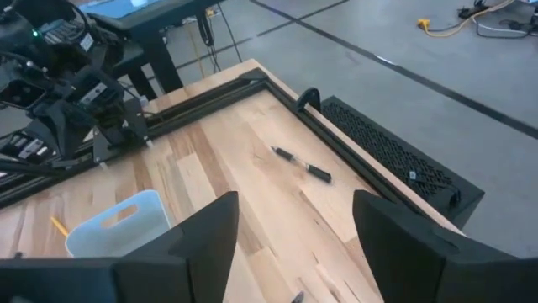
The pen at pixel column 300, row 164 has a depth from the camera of 0.503m.
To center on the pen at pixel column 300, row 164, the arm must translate right.
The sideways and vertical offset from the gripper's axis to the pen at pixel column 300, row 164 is 0.045m to the right and 0.140m down.
